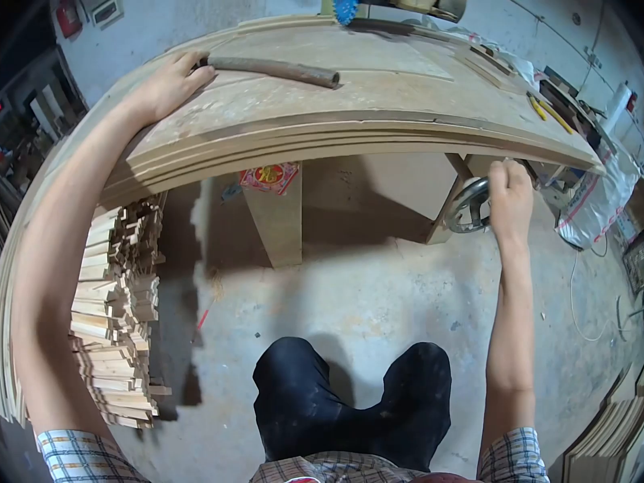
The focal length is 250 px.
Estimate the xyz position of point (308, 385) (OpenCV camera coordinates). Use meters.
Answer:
(-0.030, 0.303, 0.462)

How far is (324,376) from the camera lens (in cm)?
50.3

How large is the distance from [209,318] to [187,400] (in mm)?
377

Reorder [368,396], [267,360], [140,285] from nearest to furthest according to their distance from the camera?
1. [267,360]
2. [140,285]
3. [368,396]

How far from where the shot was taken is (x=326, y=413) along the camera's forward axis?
16.93 inches

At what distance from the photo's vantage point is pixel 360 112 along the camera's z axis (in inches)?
8.37

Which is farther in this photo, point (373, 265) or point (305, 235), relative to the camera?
point (305, 235)

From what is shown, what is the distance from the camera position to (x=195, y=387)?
78.3 cm

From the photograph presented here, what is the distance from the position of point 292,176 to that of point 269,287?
543 millimetres

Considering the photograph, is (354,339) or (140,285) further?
(354,339)

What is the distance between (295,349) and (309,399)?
0.120 m

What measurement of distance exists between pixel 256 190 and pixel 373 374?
0.755 m

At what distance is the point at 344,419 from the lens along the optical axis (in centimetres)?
42.4

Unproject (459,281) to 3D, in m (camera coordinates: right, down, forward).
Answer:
(0.641, 0.180, 1.029)

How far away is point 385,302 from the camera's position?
0.973m

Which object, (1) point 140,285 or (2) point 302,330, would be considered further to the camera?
(2) point 302,330

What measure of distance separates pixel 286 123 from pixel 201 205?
1192mm

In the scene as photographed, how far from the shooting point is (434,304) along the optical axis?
96.3 cm

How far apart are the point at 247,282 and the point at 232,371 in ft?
1.231

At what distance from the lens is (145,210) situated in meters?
0.731

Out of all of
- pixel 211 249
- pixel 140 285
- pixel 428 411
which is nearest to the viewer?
pixel 428 411

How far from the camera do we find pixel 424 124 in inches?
9.03

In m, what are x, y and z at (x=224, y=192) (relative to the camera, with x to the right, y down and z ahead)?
(-0.529, -0.273, 1.262)
